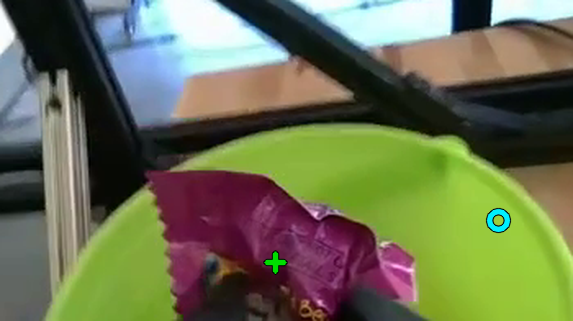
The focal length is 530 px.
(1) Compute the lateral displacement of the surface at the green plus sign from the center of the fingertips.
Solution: left: 0.005 m
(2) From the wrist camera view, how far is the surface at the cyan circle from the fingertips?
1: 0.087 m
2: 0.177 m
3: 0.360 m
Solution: 1: 0.087 m
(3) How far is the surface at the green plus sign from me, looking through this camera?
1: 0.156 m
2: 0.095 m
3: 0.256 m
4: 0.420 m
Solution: 2: 0.095 m
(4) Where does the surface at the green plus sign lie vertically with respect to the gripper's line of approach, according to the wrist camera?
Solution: up: 0.013 m
